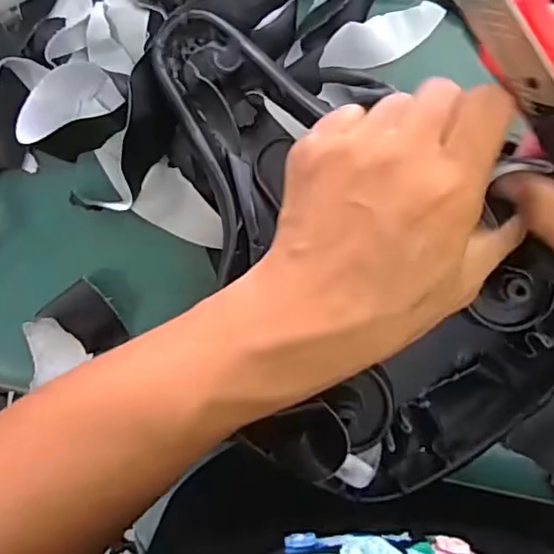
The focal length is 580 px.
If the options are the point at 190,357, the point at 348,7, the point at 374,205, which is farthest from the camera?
the point at 348,7

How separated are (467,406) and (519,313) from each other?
0.053m

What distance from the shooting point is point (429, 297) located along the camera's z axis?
214mm

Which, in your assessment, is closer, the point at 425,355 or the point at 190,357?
the point at 190,357

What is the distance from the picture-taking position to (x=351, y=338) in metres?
0.211

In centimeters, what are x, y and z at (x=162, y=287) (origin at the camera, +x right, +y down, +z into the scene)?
(-6.5, 0.4, 33.3)

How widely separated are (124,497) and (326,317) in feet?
0.346

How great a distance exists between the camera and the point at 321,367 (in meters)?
0.220

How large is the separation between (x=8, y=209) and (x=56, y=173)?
0.120 ft

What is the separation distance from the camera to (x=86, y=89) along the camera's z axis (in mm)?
327

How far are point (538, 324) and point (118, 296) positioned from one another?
0.216 metres

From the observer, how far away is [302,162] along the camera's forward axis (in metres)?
0.222

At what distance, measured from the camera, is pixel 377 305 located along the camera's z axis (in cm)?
20.6

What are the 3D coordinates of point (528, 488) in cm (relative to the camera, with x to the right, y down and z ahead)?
(12.7, 10.3, 33.4)

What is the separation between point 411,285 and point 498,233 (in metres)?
0.050

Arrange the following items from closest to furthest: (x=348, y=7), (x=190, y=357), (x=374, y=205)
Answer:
(x=374, y=205), (x=190, y=357), (x=348, y=7)

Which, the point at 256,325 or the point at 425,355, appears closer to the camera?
the point at 256,325

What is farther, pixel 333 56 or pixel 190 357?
pixel 333 56

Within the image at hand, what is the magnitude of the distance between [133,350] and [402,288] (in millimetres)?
113

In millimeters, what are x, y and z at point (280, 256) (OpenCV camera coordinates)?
(1, -9, 225)

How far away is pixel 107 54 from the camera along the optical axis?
322mm

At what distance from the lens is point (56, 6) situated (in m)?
0.326

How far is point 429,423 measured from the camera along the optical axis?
0.965ft
